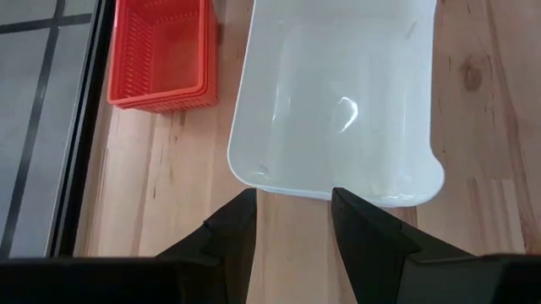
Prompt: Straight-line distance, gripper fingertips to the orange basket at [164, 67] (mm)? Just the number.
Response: 336

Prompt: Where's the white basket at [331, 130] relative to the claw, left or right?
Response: right

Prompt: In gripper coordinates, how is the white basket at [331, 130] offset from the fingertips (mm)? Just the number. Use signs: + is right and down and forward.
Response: 56, 25, 206

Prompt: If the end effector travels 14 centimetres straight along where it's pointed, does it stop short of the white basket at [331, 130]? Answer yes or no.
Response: Yes.

